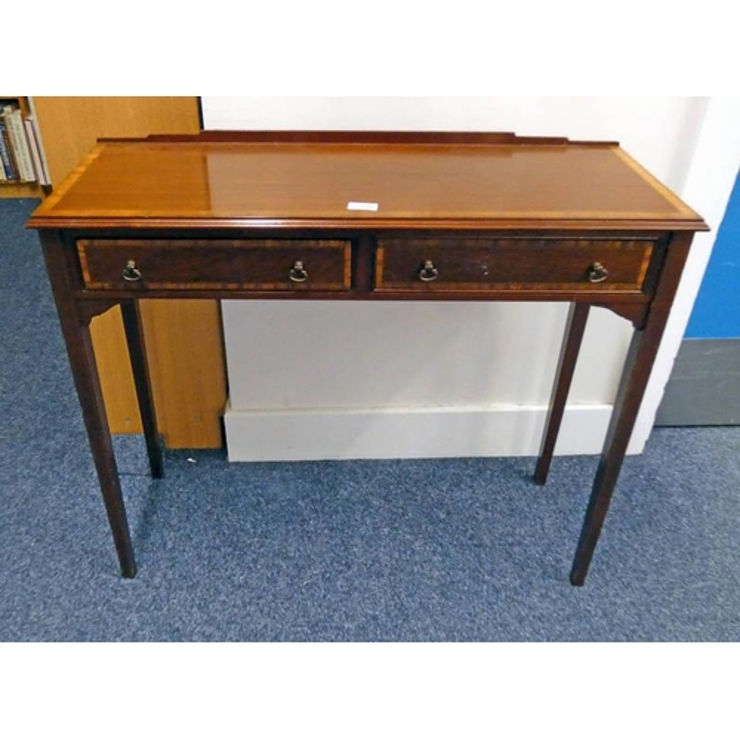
<question>how long is the thing, the wooden table top</question>
<answer>Probably 1.02 m.</answer>
<question>How long is the white skirting board at its longest point?</question>
<answer>Somewhere around 0.85 m.</answer>
<question>Identify the one closer to the camera: the white skirting board or the wooden table top.</question>
<answer>That's the wooden table top.</answer>
<question>What is the Euclidean distance between the wooden table top at (366, 181) and the white skirting board at (409, 434)?</question>
<answer>approx 0.65 m</answer>
